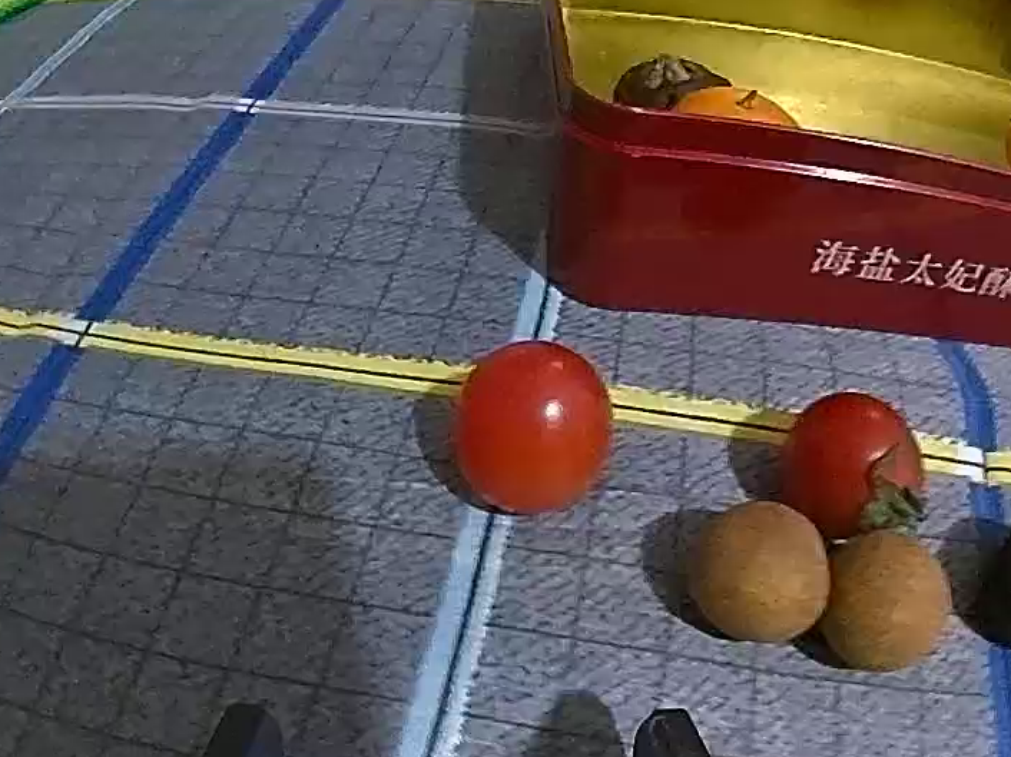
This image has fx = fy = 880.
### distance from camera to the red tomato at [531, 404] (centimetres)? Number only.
15

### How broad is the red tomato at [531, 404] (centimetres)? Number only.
3

